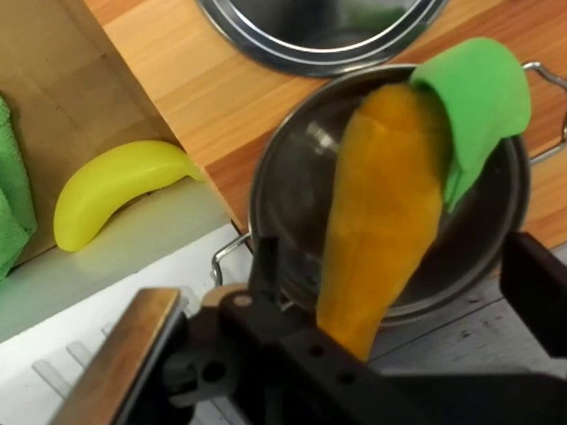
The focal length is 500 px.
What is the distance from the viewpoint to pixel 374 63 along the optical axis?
17.8 centimetres

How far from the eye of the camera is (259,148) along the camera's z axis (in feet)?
0.63

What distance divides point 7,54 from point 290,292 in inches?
7.60

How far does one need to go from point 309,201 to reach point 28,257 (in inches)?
8.22

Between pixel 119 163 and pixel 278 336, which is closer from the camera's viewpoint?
pixel 278 336

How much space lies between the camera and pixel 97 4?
17.0 centimetres

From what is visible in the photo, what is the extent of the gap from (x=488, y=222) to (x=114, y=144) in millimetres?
206

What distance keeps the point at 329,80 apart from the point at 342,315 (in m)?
0.09

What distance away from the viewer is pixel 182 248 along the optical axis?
0.695ft

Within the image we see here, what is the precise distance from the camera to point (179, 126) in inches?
7.41

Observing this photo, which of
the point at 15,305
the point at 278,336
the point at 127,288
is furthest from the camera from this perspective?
the point at 15,305

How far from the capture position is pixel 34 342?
224 mm

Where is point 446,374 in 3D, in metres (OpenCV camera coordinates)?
(0.031, 0.031, 0.094)

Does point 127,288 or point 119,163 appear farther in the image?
point 119,163

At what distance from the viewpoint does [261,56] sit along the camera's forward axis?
0.577 feet

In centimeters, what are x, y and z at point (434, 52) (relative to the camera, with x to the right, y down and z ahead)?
(5.6, -5.9, 18.0)

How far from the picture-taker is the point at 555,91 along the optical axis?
0.615 feet

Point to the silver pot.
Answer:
(300, 184)
